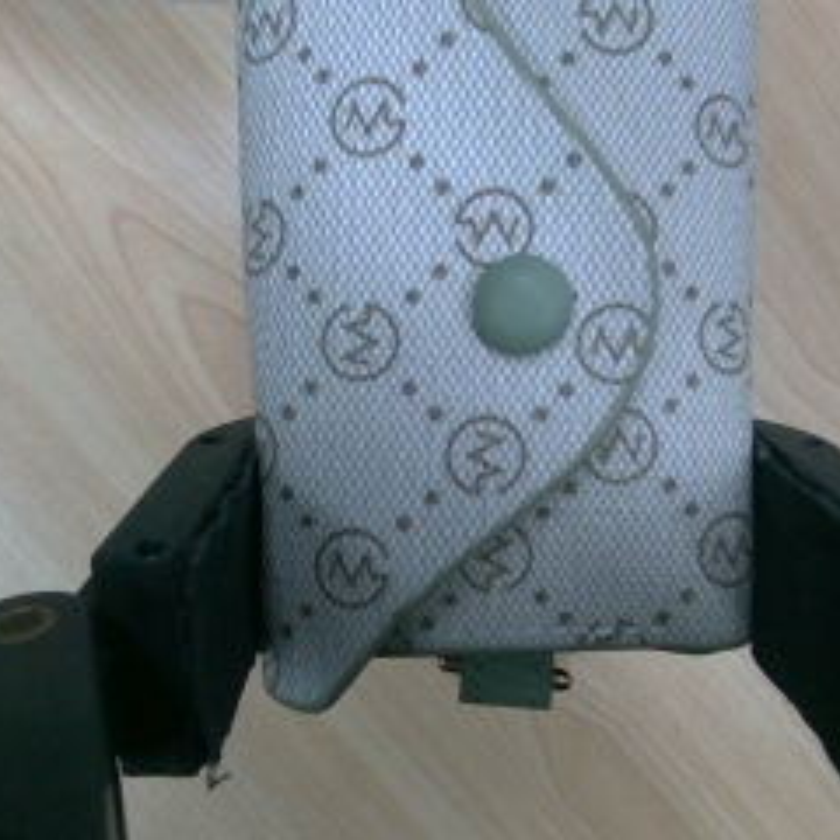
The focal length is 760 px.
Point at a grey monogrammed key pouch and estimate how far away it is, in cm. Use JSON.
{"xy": [495, 145], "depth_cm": 7.8}
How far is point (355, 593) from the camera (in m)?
0.09
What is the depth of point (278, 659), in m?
0.09
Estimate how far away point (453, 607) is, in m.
0.09
